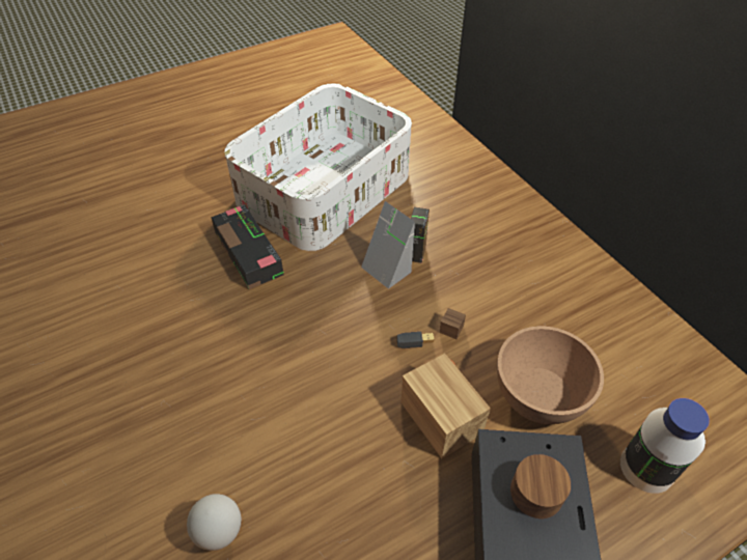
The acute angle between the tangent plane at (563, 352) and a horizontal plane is 71°.
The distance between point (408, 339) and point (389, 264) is 9.6cm.
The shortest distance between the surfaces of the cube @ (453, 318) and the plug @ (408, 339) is 1.1cm.
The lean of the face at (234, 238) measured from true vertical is 90°.
